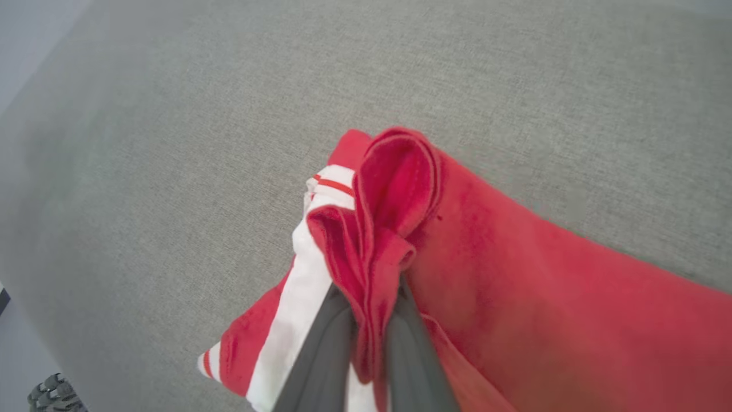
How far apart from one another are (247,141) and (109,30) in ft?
1.150

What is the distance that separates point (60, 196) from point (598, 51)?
47.1cm

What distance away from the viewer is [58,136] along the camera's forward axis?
0.292 metres

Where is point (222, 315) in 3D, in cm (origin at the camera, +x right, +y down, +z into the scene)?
(-9.3, 7.1, 18.0)

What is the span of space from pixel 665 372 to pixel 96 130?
0.455 metres

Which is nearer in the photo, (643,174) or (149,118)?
(643,174)

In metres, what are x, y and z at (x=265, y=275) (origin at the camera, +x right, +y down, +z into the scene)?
(-0.064, 0.045, 0.179)

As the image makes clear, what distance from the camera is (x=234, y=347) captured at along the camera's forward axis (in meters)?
0.143

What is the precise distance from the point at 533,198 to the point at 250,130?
201 millimetres

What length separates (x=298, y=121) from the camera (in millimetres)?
210

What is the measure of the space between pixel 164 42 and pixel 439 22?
0.293 meters

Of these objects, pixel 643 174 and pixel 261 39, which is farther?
pixel 261 39

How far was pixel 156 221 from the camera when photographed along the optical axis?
8.46 inches

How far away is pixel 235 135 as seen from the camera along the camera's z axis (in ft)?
0.722

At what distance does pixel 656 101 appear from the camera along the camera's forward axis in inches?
6.42

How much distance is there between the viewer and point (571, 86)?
6.96 inches

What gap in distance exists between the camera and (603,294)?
0.130 meters

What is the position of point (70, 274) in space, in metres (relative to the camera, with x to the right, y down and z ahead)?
(-0.257, 0.060, 0.231)

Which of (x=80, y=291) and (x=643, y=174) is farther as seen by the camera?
(x=80, y=291)

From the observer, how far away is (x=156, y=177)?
0.228 meters

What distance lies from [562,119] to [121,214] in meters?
0.334
